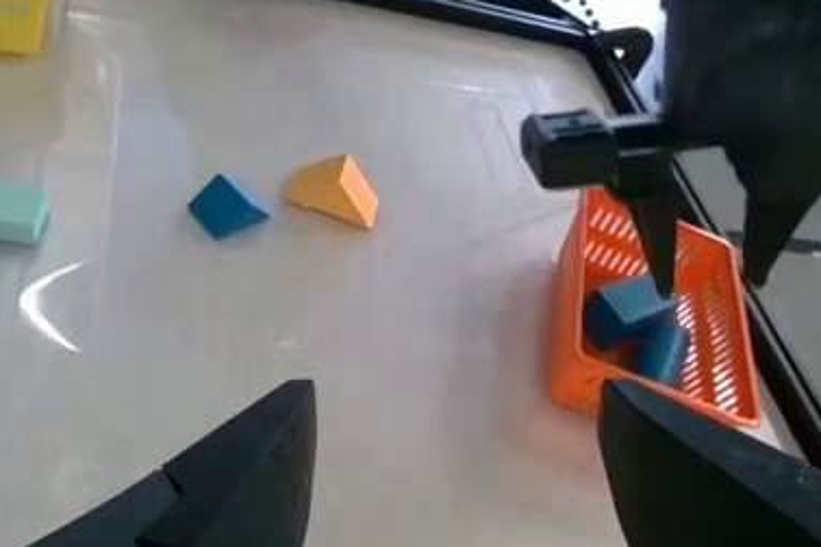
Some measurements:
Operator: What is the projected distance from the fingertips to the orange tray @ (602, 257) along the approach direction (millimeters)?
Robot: 369 mm
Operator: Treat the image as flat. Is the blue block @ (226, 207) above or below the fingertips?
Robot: above
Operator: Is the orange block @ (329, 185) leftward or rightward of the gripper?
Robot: left
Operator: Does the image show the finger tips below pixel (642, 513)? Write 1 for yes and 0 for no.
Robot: 0
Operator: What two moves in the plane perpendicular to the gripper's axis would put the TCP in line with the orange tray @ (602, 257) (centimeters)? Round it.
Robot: 12 cm right, 9 cm down
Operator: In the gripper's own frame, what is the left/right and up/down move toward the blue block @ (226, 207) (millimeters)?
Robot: 115 mm left, 40 mm down
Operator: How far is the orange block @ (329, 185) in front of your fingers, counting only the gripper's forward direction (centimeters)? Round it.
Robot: 33 cm
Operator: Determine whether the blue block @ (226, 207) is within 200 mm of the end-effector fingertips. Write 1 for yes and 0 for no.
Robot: 0
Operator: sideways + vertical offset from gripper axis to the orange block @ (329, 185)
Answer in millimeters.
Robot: 60 mm left, 34 mm down
